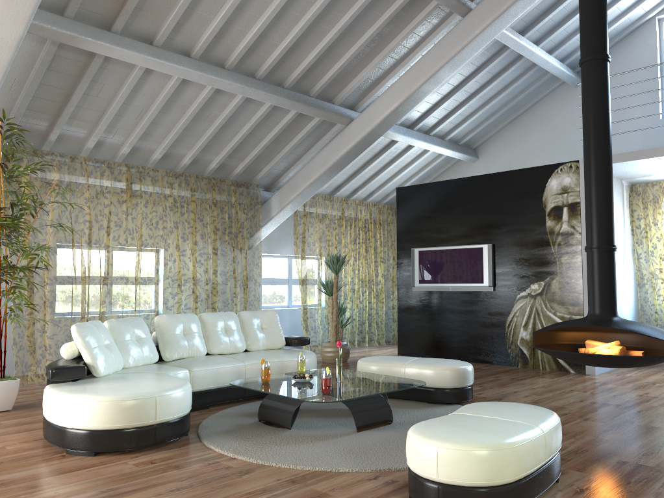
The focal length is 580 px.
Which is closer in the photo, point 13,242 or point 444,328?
point 13,242

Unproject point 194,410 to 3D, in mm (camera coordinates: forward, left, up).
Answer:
(4879, 1164, -1367)

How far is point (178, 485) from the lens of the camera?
3058mm

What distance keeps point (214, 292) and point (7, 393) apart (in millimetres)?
11091

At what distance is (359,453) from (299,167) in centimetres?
566

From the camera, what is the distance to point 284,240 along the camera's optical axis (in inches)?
394

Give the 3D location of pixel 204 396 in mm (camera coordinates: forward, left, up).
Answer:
(4936, 1094, -1261)

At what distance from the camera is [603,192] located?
4.82 m

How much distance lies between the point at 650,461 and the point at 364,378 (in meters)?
2.06

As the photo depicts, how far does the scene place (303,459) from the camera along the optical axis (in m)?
3.47

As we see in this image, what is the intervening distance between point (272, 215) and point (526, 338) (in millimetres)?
3976

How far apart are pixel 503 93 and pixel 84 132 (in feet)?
19.3

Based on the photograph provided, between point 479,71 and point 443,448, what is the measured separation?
6498 millimetres

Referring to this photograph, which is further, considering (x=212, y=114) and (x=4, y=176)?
(x=212, y=114)

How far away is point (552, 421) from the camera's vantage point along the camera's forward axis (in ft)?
10.0

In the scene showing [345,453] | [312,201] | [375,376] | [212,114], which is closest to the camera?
[345,453]

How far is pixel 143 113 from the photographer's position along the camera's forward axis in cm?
657

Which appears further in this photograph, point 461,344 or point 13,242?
point 461,344

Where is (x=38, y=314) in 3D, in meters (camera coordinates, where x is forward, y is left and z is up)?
(11.07, 5.64, -1.27)

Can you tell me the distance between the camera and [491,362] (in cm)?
779

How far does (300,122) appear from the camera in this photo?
7.73 m

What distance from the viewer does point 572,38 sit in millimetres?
7953

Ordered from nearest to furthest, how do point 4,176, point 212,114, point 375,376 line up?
point 375,376, point 4,176, point 212,114
